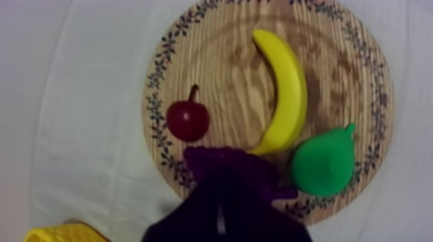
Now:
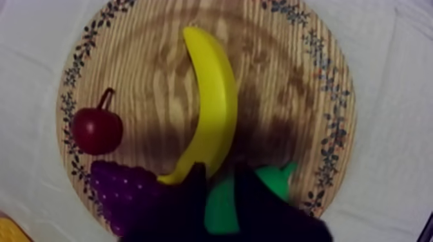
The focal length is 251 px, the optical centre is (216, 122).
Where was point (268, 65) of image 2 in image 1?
[320, 52]
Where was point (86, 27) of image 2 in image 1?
[163, 38]
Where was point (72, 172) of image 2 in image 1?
[162, 163]
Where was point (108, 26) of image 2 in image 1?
[185, 35]
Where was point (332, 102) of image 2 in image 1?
[372, 74]
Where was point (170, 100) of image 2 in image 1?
[248, 89]
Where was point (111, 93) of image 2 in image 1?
[196, 88]
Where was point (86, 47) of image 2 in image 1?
[166, 54]
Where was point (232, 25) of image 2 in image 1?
[288, 25]
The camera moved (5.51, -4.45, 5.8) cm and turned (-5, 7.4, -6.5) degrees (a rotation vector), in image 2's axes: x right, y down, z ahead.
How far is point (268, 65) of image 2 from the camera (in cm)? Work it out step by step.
Same point in image 1: (320, 52)
Lens distortion: too large to triangulate
Depth ≈ 24.1 cm
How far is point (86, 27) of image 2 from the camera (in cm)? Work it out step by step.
Same point in image 1: (163, 38)
Lens distortion: too large to triangulate
Depth ≈ 25.4 cm
